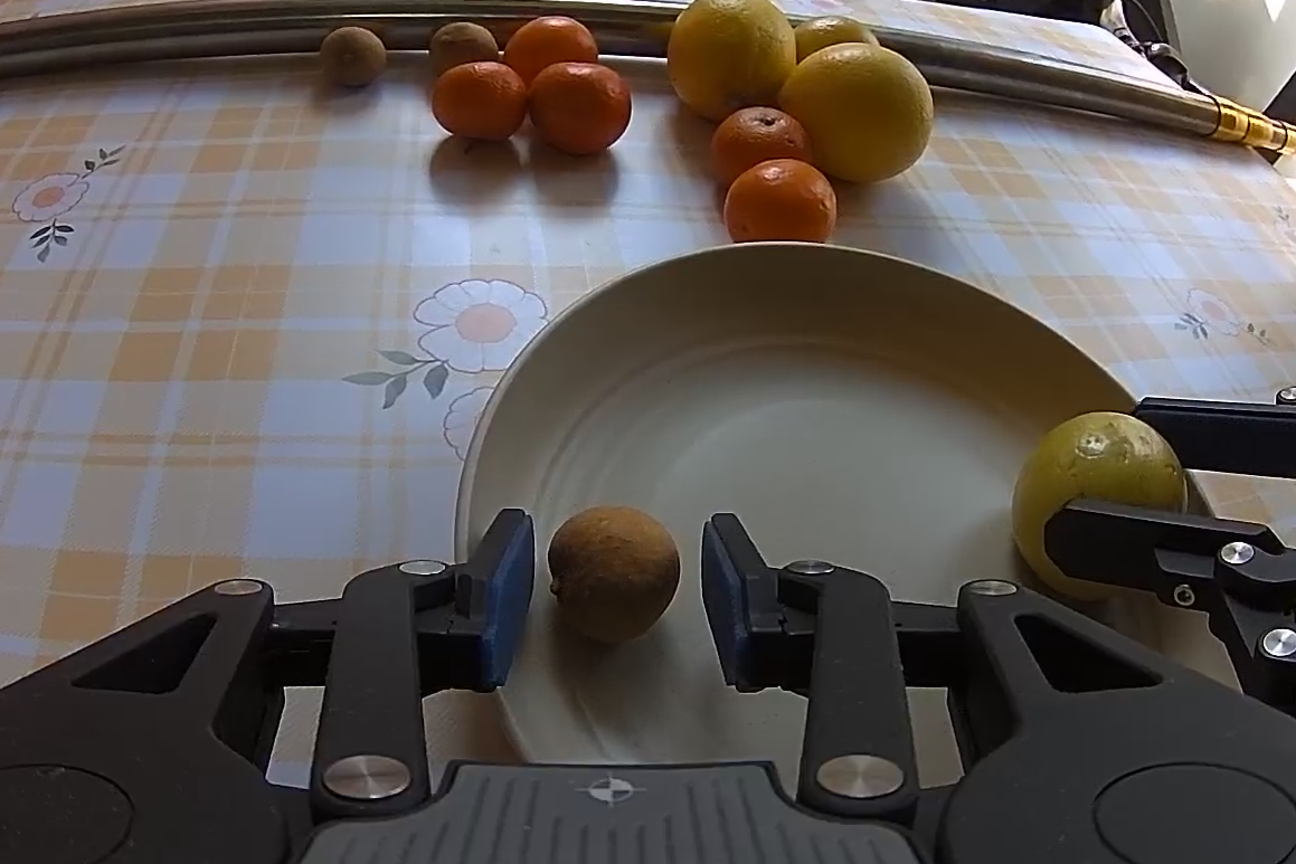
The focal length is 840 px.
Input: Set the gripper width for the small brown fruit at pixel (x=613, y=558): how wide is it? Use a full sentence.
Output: Side to side, the width of the small brown fruit at pixel (x=613, y=558) is about 2.4 cm.
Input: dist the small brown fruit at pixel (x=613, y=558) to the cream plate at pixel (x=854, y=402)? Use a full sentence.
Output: Going straight from the small brown fruit at pixel (x=613, y=558) to the cream plate at pixel (x=854, y=402) covers 10.8 cm.
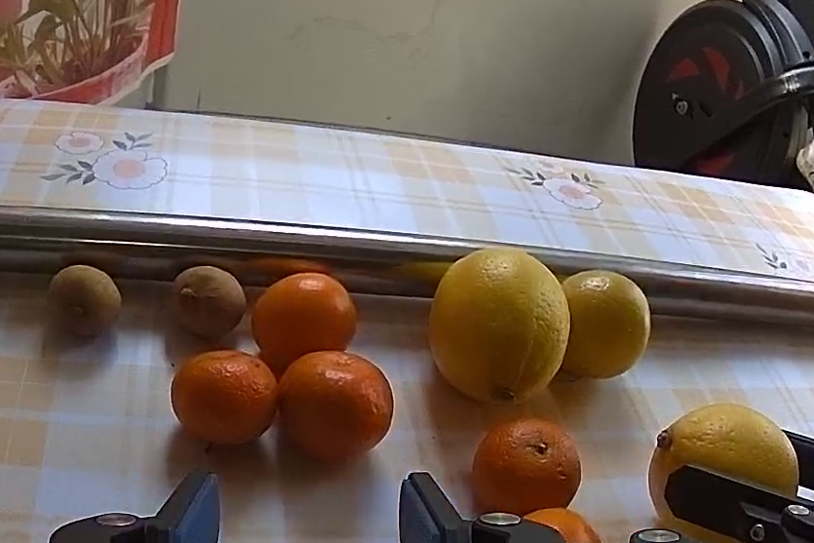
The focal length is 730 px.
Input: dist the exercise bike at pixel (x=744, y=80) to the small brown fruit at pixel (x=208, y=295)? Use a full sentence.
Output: Going straight from the exercise bike at pixel (x=744, y=80) to the small brown fruit at pixel (x=208, y=295) covers 116.7 cm.
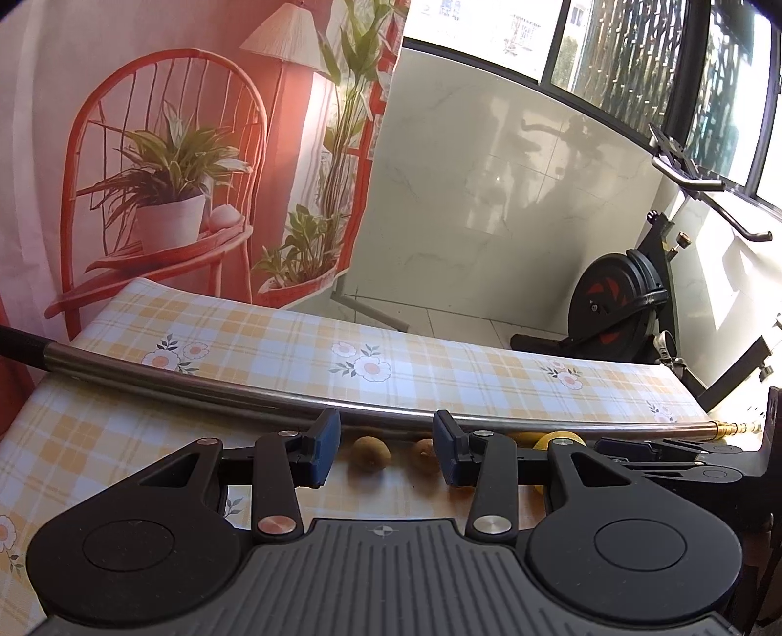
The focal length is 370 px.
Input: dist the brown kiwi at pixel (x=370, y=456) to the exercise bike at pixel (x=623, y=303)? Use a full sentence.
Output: Going straight from the brown kiwi at pixel (x=370, y=456) to the exercise bike at pixel (x=623, y=303) covers 120.1 cm.
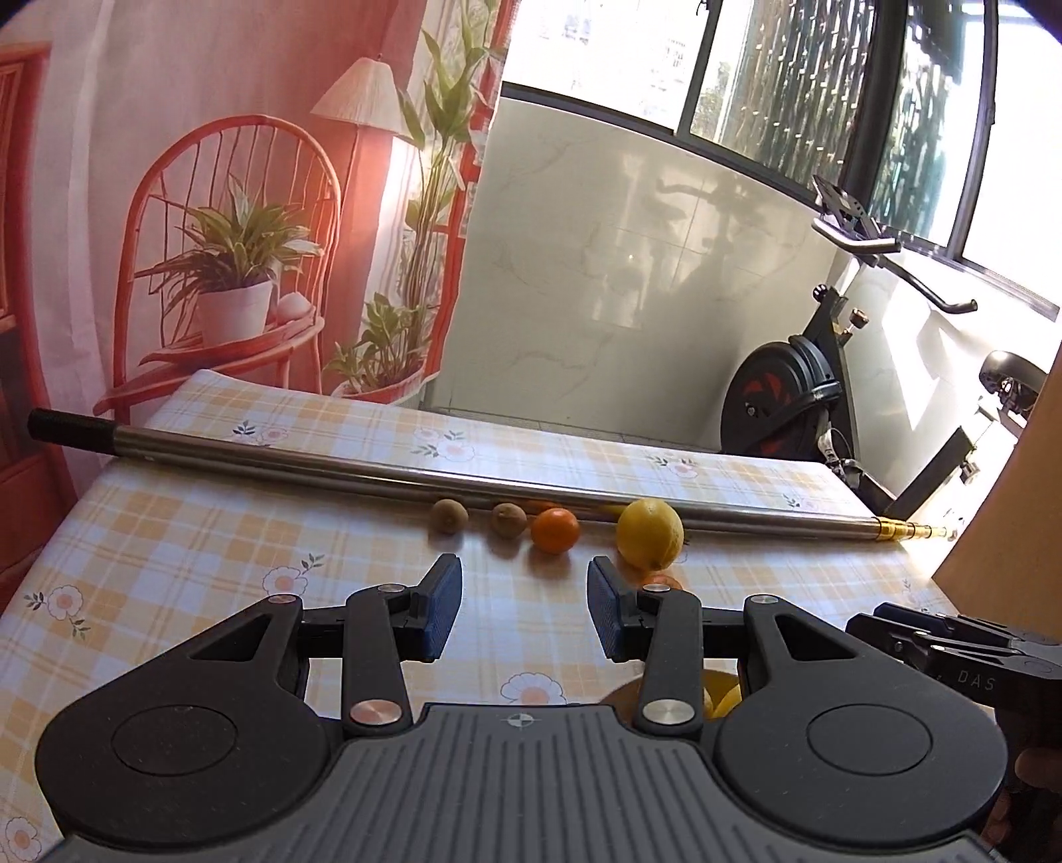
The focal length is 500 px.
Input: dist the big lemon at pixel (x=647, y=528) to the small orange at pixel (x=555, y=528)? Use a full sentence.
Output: Going straight from the big lemon at pixel (x=647, y=528) to the small orange at pixel (x=555, y=528) covers 7.2 cm.
